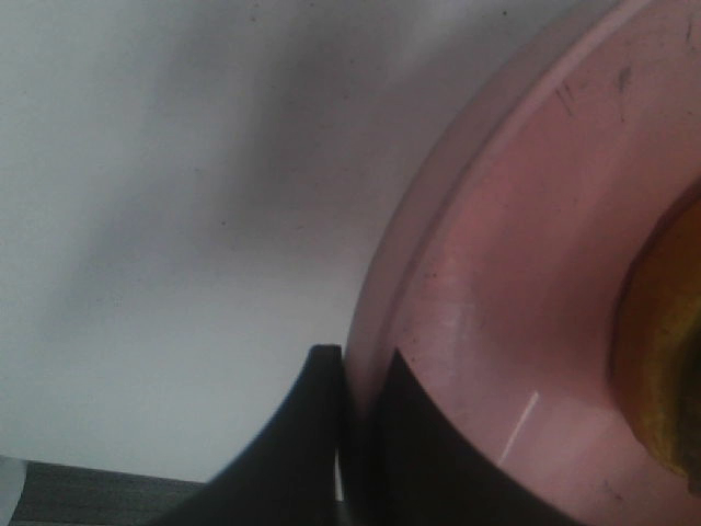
Operator: how far away is the spot at pixel (112, 262) from the camera in this shot
Measure in cm.
Robot: Approximately 17.3 cm.
Operator: how far away is the spot at pixel (585, 110) from the camera in this shot
Measure in cm.
Robot: Approximately 10.6 cm.
Operator: how far away is the spot at pixel (278, 86) from the camera in this shot
Measure in cm.
Robot: Approximately 17.5 cm.
Operator: how far away is the spot at pixel (284, 484) from the camera in this shot
Measure in cm.
Robot: Approximately 6.8 cm.
Operator: how far away is the spot at pixel (3, 126) from the camera in this shot
Measure in cm.
Robot: Approximately 15.0 cm.
Operator: how far away is the spot at pixel (656, 297) from the camera in this shot
Measure in cm.
Robot: Approximately 12.5 cm.
Operator: Where along the depth axis is the spot at pixel (690, 185), counting from the camera? Measure in cm.
Robot: 12.2 cm, roughly.
